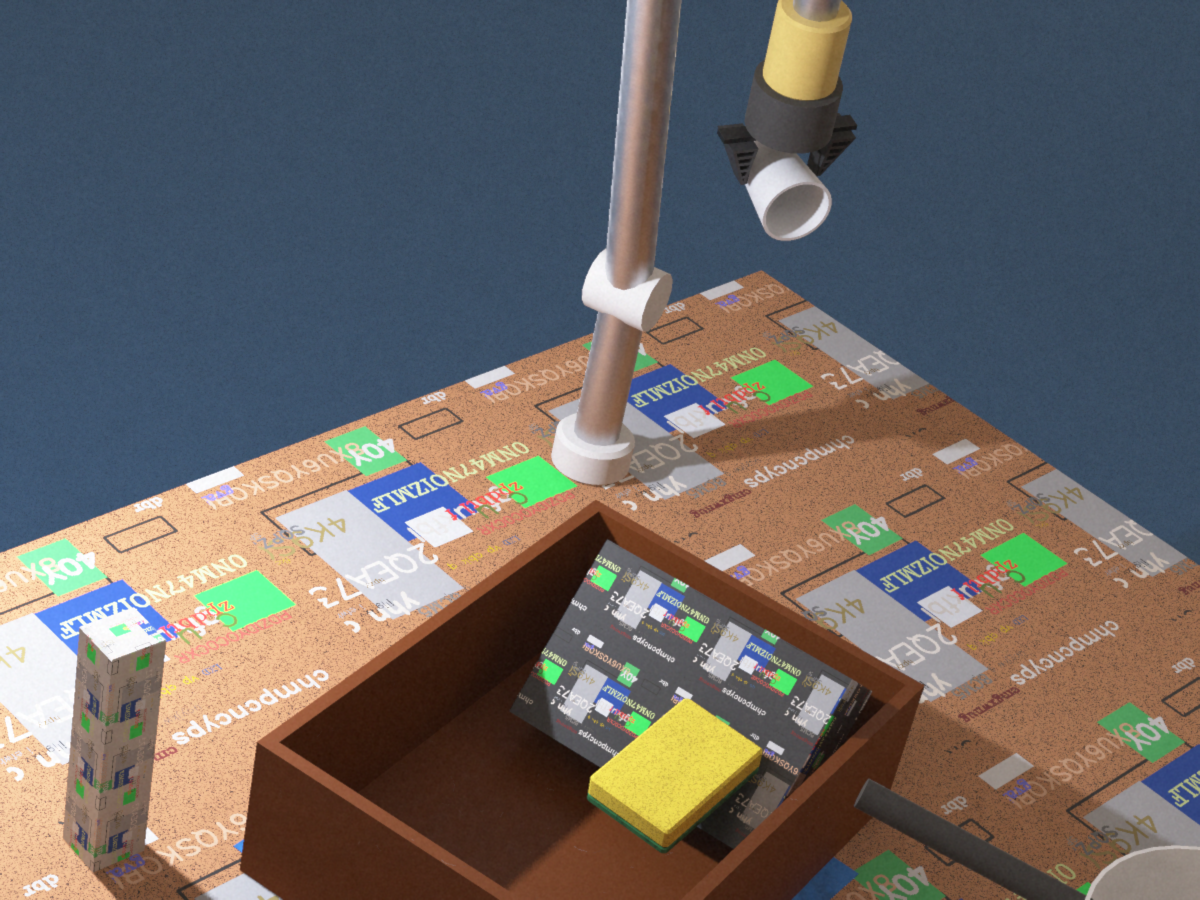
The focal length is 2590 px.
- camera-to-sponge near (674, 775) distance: 1.80 m.
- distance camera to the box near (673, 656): 1.88 m.
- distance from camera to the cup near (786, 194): 2.42 m.
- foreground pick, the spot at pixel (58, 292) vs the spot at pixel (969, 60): The spot at pixel (58, 292).
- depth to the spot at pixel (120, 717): 1.70 m.
